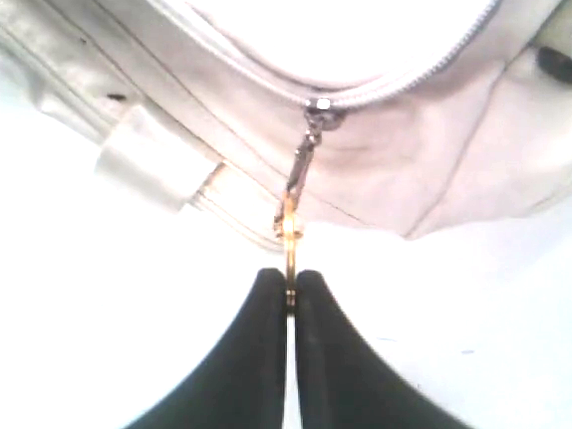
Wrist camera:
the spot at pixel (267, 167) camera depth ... 19.9 centimeters
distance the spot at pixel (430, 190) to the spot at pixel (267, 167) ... 6.6 centimeters
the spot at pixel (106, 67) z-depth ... 19.2 centimeters
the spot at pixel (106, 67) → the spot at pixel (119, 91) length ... 1.0 centimeters
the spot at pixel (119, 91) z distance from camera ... 19.4 centimeters
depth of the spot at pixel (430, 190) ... 19.4 centimeters
